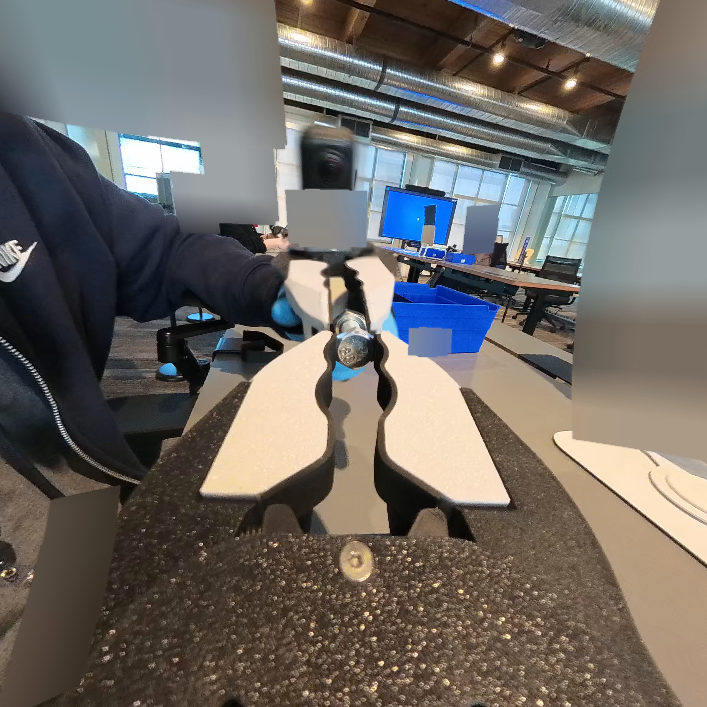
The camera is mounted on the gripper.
(1) Find the depth of the point at column 383, row 380.
Solution: 10.0 cm
(2) How far off is the point at column 524, row 80 from whoever took this picture?
Solution: 394.9 cm
(3) Distance of the point at column 583, row 37 from the lens?
Solution: 231.8 cm
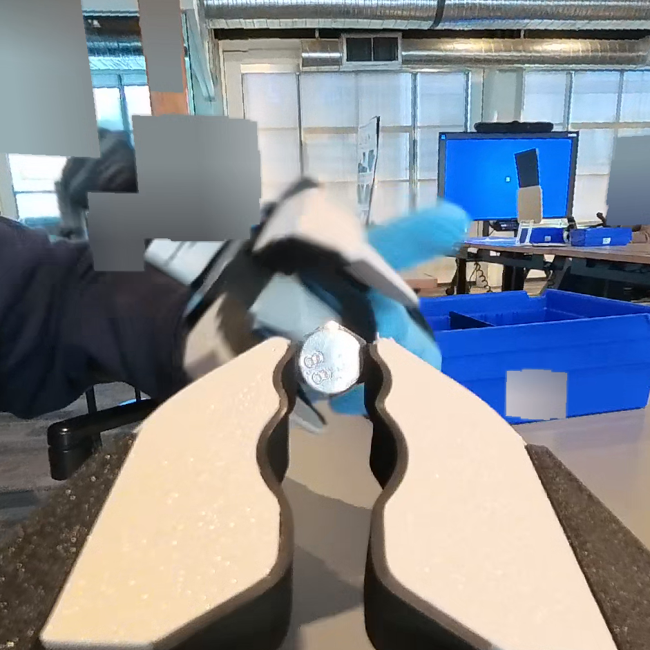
(4) Find the depth of the point at column 121, row 551.
Solution: 7.1 cm
(5) How far off is the point at column 347, row 214 from whoever took this picture?
Solution: 18.7 cm
(6) Distance of the point at column 191, row 619 from the lens?
Solution: 6.3 cm
